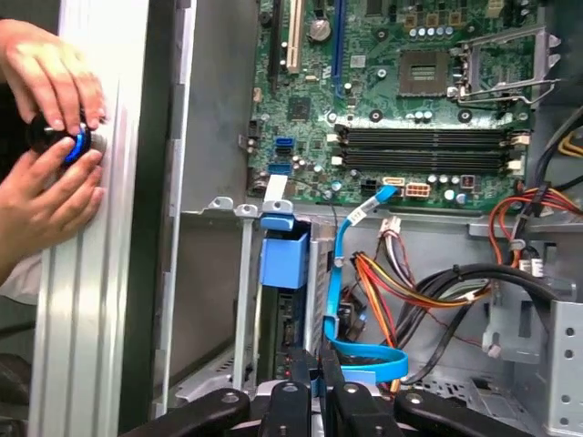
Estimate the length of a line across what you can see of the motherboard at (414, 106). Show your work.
True size: about 24.5 cm
Edges: (253, 106), (533, 106)
Size in the image = 533 - 253 = 280 px
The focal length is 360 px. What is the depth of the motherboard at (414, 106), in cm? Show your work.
Distance from the camera = focal length * true size / size in the image = 360 * 24.5 / 280 = 31.5 cm
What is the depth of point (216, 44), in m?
0.29
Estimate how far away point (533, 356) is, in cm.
25.3
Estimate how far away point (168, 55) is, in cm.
20.2
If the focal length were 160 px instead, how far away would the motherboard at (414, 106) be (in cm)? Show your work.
Distance from the camera = focal length * true size / size in the image = 160 * 24.5 / 280 = 14.0 cm
